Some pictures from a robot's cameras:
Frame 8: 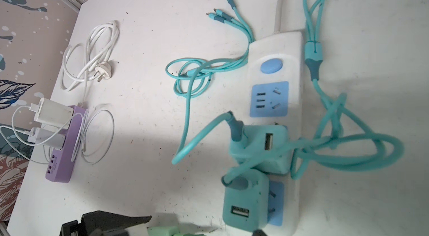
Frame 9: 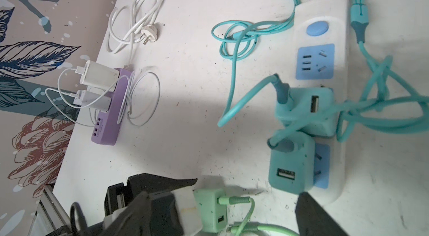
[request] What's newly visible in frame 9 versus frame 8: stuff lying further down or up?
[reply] down
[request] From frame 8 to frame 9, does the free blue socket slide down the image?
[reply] no
